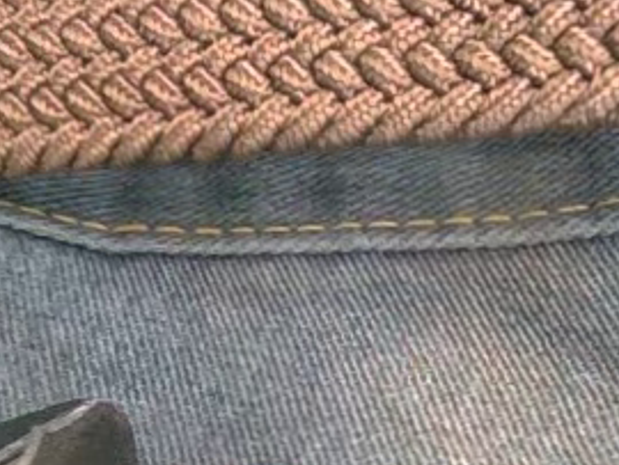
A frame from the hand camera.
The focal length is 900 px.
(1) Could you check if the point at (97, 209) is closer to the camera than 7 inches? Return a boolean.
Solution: True
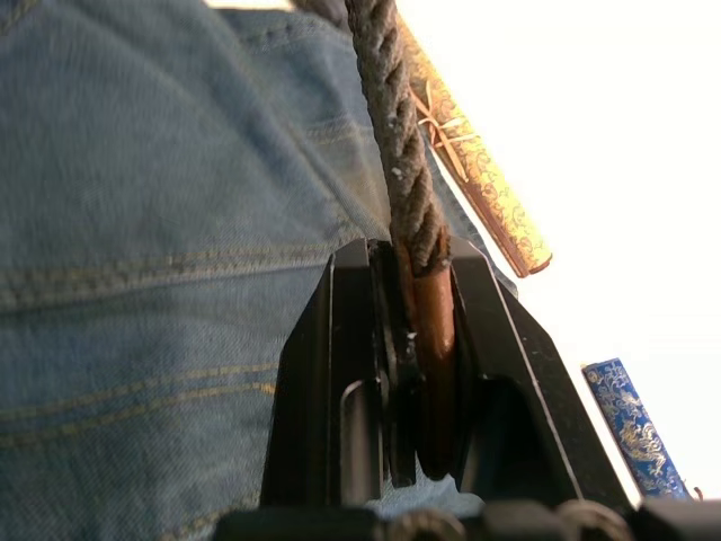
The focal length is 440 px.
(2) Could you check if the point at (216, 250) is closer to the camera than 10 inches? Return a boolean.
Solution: True
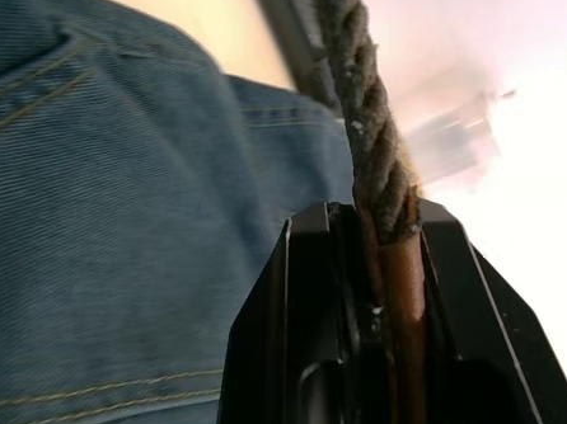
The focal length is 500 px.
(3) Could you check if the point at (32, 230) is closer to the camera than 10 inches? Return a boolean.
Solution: True
